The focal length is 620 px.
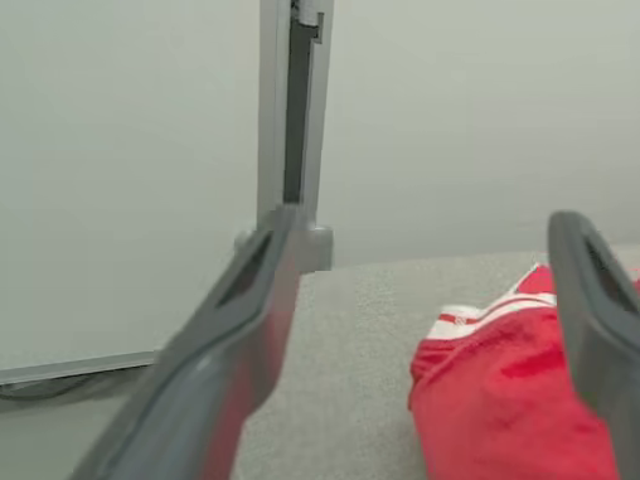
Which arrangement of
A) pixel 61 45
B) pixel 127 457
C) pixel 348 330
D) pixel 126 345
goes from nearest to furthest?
pixel 127 457, pixel 348 330, pixel 61 45, pixel 126 345

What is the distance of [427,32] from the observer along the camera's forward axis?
27.19 inches

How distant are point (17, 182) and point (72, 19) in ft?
0.588

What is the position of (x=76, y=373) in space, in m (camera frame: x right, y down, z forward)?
(-0.289, 0.160, 0.813)

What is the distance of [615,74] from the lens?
0.764 m

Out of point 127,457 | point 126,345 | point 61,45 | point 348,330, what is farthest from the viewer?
point 126,345

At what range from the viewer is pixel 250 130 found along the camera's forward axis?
27.98 inches

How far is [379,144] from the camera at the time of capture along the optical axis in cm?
75.0

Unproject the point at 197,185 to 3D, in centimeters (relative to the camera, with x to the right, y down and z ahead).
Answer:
(-13.6, -6.2, 73.0)

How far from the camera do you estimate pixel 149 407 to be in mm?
75

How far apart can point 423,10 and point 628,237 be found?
0.507 metres

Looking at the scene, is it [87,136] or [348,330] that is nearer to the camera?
[348,330]

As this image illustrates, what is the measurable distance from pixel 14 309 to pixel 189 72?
1.093 feet

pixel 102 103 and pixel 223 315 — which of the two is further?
pixel 102 103

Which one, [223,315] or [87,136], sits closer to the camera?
[223,315]

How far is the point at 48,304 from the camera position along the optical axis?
29.98 inches

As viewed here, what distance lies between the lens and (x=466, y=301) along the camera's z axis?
1.397ft

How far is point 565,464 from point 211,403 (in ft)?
0.541

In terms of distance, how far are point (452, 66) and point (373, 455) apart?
0.529m

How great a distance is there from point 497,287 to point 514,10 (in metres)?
0.413

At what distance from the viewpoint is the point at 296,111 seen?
2.335ft

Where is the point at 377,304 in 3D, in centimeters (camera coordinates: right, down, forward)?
(4.0, 4.5, 43.4)

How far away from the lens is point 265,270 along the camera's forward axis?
93 mm
